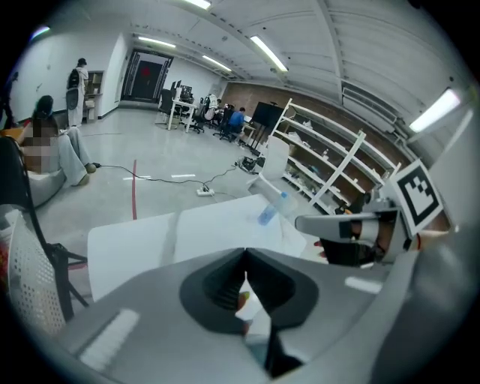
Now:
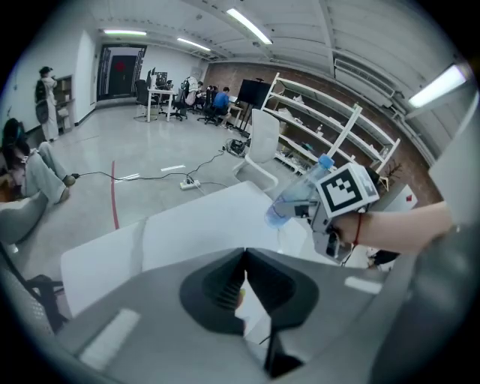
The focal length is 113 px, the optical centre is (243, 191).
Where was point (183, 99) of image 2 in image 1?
[203, 114]
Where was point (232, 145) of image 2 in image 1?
[244, 161]
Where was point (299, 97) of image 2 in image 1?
[308, 122]
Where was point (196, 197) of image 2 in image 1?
[209, 203]
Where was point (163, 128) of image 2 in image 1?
[181, 138]
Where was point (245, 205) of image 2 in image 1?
[257, 213]
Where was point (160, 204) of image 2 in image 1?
[177, 205]
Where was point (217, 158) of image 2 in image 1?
[230, 172]
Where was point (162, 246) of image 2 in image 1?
[193, 233]
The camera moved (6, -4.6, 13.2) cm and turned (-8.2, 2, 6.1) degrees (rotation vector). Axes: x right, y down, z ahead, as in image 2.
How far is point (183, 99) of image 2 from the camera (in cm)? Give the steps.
In image 1: (203, 114)
Lens distortion: too large to triangulate
Depth by eye ≈ 220.0 cm
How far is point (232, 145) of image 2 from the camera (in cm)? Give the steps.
In image 1: (244, 161)
Lens distortion: small
With the camera's turn undone = (244, 161) rotated by (8.2, -2, -6.1) degrees = (236, 143)
Parallax in x = 236 − 232 = 4 px, too small to triangulate
Depth by eye ≈ 213.8 cm
